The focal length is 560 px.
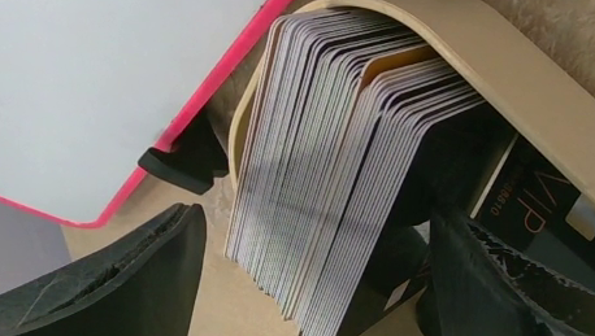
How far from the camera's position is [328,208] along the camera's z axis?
14.1cm

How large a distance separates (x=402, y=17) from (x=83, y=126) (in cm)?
17.0

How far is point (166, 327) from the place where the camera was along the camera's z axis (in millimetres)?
119

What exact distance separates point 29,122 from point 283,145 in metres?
0.160

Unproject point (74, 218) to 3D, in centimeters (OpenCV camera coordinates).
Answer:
(-13.1, 2.9, 34.5)

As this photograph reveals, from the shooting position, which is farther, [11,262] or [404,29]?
[11,262]

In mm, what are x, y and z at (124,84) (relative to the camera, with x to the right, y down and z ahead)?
(-65, -32, 214)

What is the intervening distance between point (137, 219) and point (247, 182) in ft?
0.685

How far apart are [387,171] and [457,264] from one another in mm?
25

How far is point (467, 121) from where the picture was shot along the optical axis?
12.5 cm

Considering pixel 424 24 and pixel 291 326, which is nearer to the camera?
pixel 424 24

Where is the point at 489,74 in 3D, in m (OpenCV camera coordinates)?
(0.042, -0.021, 0.119)

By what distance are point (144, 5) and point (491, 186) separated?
4.64 inches

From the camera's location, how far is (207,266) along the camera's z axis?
31.4cm

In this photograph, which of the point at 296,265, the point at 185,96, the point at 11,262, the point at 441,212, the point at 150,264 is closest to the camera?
the point at 150,264

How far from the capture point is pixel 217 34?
179 millimetres

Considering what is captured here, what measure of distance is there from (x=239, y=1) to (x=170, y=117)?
77 millimetres

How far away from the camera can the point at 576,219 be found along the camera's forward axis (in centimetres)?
13.9

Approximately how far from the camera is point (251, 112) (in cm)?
15.9

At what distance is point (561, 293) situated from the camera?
0.084 metres

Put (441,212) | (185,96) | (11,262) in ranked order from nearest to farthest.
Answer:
(441,212) < (185,96) < (11,262)

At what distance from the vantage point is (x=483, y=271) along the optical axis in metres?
0.095

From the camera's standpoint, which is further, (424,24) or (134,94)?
(134,94)
